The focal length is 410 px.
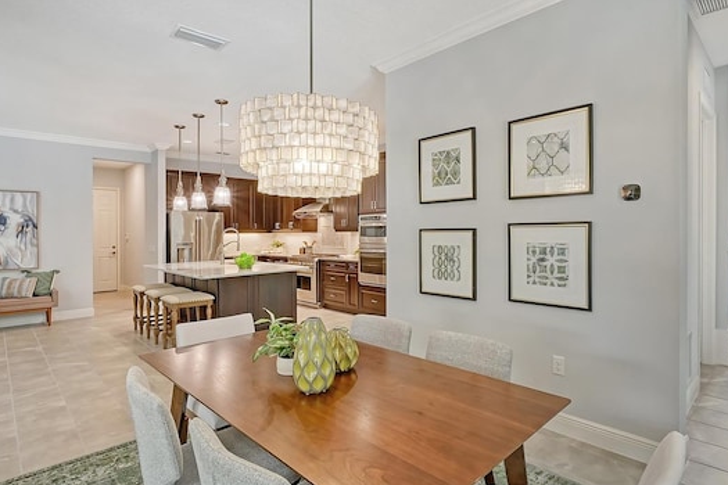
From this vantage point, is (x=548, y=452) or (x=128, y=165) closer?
(x=548, y=452)

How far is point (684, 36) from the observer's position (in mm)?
2045

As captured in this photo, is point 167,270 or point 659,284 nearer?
point 659,284

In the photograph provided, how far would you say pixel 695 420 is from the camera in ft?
8.81

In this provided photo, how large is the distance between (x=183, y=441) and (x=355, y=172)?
1.68 meters

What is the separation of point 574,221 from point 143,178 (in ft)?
24.6

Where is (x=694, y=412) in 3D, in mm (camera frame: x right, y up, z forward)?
(2331, -1197, 2797)

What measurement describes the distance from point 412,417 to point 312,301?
598 centimetres

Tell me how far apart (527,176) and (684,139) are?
858 mm

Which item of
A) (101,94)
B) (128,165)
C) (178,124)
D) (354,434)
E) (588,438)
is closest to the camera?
(354,434)

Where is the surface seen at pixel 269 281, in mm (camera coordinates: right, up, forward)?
(-1188, -498, 5385)

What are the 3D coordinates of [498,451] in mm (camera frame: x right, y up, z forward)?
(392, -602, 1189)

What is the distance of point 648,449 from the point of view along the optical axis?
7.21 ft

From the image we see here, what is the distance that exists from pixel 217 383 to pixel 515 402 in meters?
1.18

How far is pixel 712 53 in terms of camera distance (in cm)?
312

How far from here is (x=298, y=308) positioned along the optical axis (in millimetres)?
7259

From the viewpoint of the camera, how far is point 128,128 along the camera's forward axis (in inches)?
233

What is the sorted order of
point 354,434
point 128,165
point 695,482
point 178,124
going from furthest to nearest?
point 128,165 → point 178,124 → point 695,482 → point 354,434

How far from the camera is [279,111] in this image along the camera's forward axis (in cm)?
192

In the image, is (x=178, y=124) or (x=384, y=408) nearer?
(x=384, y=408)

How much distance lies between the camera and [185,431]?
2246mm

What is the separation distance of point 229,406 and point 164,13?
2.61 m

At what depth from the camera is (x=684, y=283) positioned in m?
2.10
